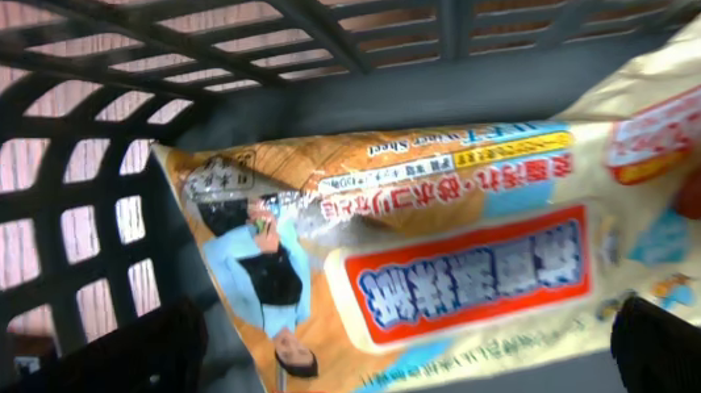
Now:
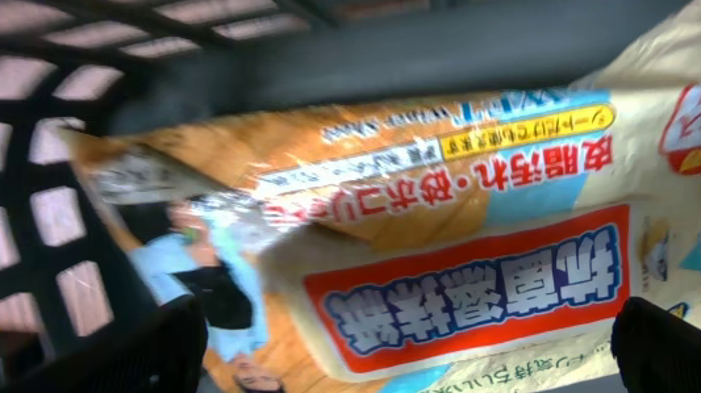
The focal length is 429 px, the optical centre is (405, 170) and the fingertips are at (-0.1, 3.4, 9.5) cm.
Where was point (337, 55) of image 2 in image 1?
[366, 95]
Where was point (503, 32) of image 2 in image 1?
[494, 81]
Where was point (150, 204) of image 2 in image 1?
[230, 201]
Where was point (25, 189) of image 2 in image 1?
[113, 195]
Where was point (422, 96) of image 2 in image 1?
[437, 126]
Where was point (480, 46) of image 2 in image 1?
[477, 91]
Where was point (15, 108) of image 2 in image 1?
[118, 129]
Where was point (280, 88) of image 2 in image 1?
[318, 119]
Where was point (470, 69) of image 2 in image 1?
[469, 108]
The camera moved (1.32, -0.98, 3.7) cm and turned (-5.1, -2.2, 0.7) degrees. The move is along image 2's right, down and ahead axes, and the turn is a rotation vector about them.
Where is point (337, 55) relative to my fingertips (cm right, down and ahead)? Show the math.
In image 1: (366, 95)
Lens distortion: small
Without the rotation = (366, 95) rotated by (5.1, 2.2, -0.7) degrees = (381, 56)
Shift in x = 381 - 337 = 44 px
Pixels from centre = 381 - 405 = -24 px
Depth = (focal length * move right - pixels from centre * move ahead) / shift = (429 * 1.32 - (-24) * 3.7) / 44 = (566.28 - (-88.8)) / 44 = 655.08 / 44 = 14.9 cm
Right of the camera = (x - centre x) * depth / focal length = (337 - 405) * 14.9 / 429 = -2.4 cm
Down from the camera = (y - centre y) * depth / focal length = (55 - 170) * 14.9 / 429 = -4.0 cm
Offset = (right, down, depth) - fingertips = (-2.4, -4.0, 14.9) - (-0.1, 3.4, 9.5) = (-2.3, -7.4, 5.4) cm
Between the fingers? no
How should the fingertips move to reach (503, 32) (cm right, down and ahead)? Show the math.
In image 1: (494, 81)
Lens distortion: small
Without the rotation = (494, 81) rotated by (5.1, 2.2, -0.7) degrees = (512, 38)
Shift in x = 512 - 503 = 9 px, too small to triangulate
Estimated depth: about 14.1 cm
Right of the camera = (x - centre x) * depth / focal length = (503 - 405) * 14.1 / 429 = 3.2 cm
Down from the camera = (y - centre y) * depth / focal length = (32 - 170) * 14.1 / 429 = -4.5 cm
Offset = (right, down, depth) - fingertips = (3.2, -4.5, 14.1) - (-0.1, 3.4, 9.5) = (3.3, -7.9, 4.6) cm
Between the fingers? no
